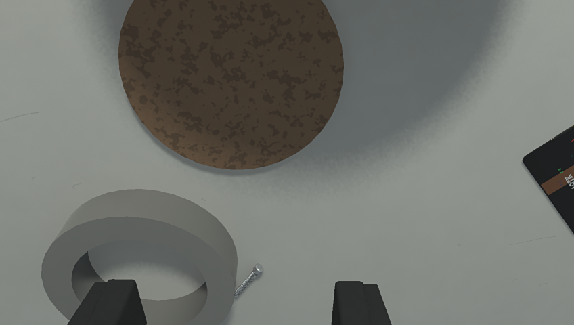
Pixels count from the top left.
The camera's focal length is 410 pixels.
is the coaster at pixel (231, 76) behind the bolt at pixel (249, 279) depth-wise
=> No.
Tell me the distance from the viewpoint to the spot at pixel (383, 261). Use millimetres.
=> 262 mm.
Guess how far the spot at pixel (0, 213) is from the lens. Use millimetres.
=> 231 mm.
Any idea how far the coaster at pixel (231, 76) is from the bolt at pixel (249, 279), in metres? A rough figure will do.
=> 0.13 m.
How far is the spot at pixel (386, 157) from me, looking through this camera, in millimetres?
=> 220 mm.
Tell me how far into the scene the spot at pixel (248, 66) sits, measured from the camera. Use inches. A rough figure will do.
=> 7 in.
